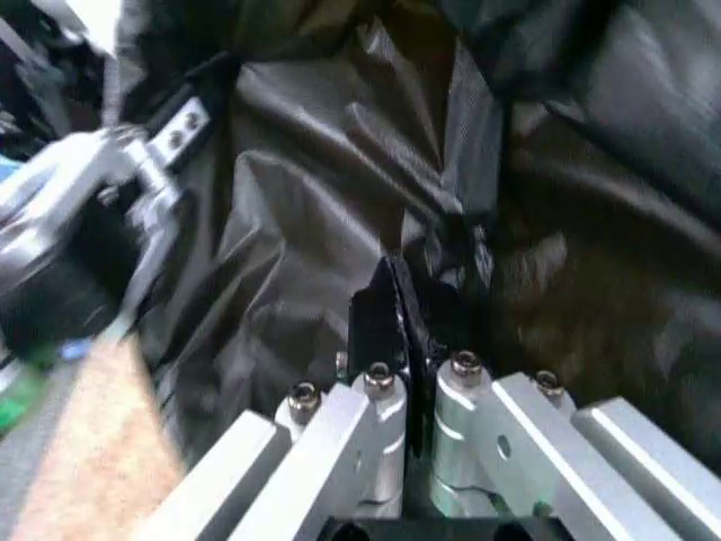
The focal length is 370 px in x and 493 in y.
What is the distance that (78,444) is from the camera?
59.8cm

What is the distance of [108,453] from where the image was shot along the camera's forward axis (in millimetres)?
571

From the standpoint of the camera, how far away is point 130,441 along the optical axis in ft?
1.860

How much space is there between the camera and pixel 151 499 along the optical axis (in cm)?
51.3

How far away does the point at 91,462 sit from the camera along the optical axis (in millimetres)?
576

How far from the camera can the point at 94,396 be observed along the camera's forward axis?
0.625 meters

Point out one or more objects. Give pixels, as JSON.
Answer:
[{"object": "bag", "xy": [337, 204]}]
